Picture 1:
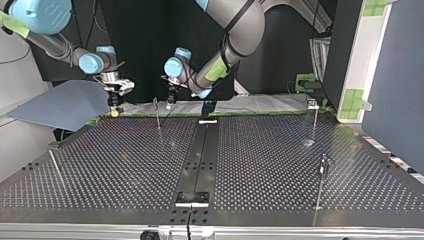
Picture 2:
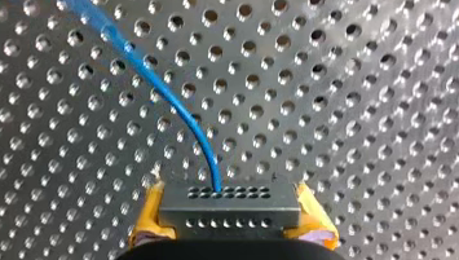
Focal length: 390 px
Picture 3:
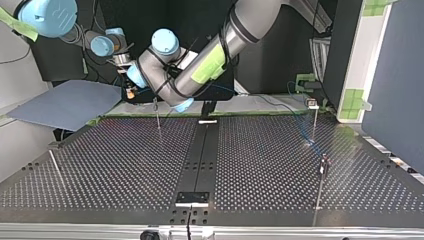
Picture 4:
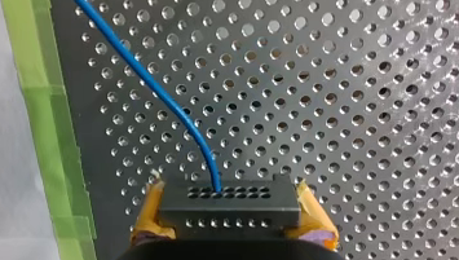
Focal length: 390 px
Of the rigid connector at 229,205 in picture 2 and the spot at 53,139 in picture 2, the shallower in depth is the rigid connector at 229,205 in picture 2.
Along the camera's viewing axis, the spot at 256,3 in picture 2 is twenty-two centimetres out.
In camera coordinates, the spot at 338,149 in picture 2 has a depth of twenty-six centimetres.
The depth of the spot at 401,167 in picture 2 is twenty-six centimetres.
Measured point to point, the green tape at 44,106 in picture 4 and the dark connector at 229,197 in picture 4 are twenty-seven centimetres apart.
